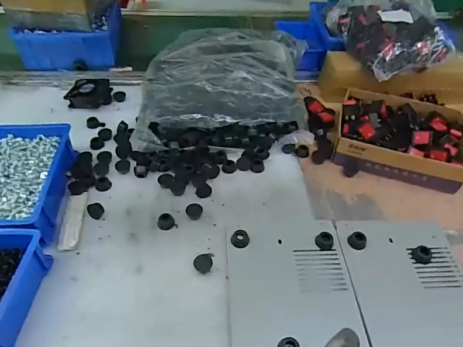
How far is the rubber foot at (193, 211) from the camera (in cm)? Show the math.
Endpoints: (185, 210), (203, 210)
Real span ≈ 2.7 cm
Span in the image = 203 - 185 = 18 px
Focal length ≈ 350 px
Depth = focal length · real span / span in the image = 350 · 2.7 / 18 = 52.5 cm
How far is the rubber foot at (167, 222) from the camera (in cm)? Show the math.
Endpoints: (157, 222), (175, 222)
Real span ≈ 2.7 cm
Span in the image = 175 - 157 = 18 px
Depth = focal length · real span / span in the image = 350 · 2.7 / 18 = 52.5 cm
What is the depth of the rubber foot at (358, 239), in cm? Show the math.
Endpoints: (347, 240), (366, 240)
Real span ≈ 2.7 cm
Span in the image = 366 - 347 = 19 px
Depth = focal length · real span / span in the image = 350 · 2.7 / 19 = 49.7 cm
